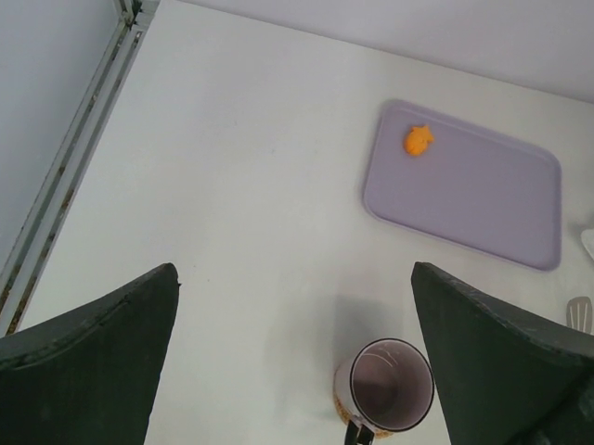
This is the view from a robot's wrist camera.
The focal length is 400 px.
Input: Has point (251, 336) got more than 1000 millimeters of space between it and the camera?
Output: No.
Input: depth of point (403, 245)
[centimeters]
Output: 56.2 centimeters.
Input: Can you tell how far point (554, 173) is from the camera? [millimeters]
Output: 642 millimeters.
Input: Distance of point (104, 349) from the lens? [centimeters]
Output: 9.3 centimeters.
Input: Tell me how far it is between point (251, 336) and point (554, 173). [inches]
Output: 21.5 inches.
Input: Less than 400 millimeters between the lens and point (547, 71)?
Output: No.
